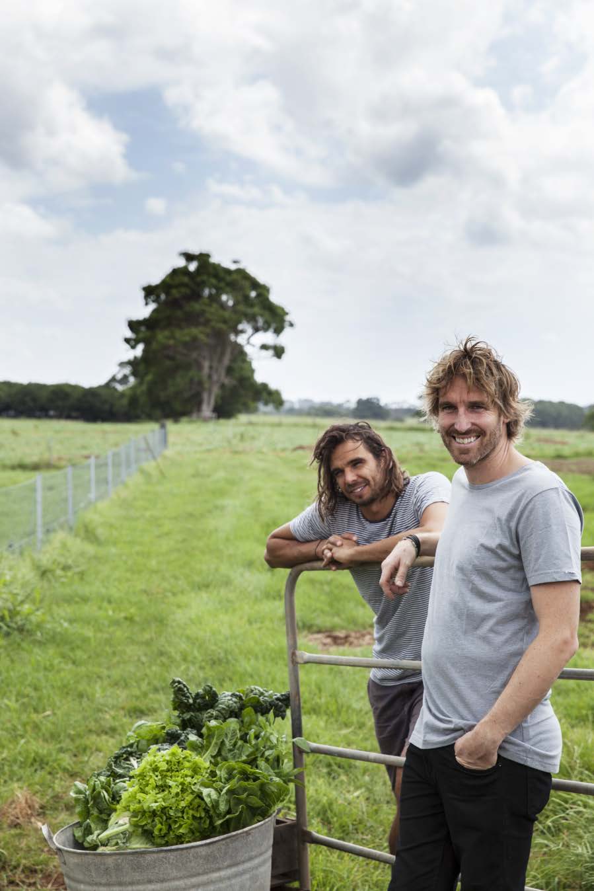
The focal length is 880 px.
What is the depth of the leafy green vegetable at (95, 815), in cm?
278.5
